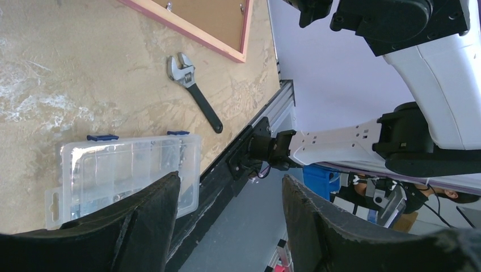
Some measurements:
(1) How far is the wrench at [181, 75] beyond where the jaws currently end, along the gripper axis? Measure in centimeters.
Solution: roughly 26.4 centimeters
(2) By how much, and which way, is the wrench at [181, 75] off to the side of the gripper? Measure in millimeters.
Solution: 95 millimeters left
